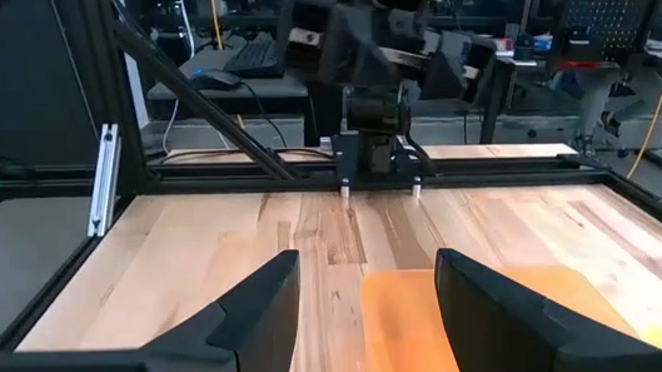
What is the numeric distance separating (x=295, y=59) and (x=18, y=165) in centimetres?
51.9

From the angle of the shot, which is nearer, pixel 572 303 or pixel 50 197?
pixel 572 303

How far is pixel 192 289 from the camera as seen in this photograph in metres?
0.405

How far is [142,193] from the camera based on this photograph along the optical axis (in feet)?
1.930

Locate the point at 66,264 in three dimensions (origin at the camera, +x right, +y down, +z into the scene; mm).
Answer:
(-288, 86, 439)

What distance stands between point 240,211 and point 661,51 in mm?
2720

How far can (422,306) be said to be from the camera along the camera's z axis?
344mm

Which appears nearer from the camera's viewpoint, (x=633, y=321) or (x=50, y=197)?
(x=633, y=321)

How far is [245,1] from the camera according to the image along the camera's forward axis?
3.391 m

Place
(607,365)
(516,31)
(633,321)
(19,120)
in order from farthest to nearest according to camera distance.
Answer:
(516,31), (19,120), (633,321), (607,365)

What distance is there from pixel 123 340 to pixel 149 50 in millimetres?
356

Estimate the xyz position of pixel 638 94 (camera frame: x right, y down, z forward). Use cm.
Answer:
(215.8, -63.9, 282.1)

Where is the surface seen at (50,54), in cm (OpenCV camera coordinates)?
(-35.5, -16.6, 51.5)

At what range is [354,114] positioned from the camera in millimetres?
570

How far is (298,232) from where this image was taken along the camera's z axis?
19.92 inches

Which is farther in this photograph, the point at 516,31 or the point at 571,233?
the point at 516,31

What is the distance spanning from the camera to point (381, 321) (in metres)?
0.350

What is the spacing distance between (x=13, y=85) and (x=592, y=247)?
2.507ft

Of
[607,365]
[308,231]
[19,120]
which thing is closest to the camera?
[607,365]

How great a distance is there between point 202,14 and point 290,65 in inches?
136.65

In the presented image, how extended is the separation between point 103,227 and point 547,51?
2353mm

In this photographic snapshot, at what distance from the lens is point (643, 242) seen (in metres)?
0.489

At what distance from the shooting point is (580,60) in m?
2.108
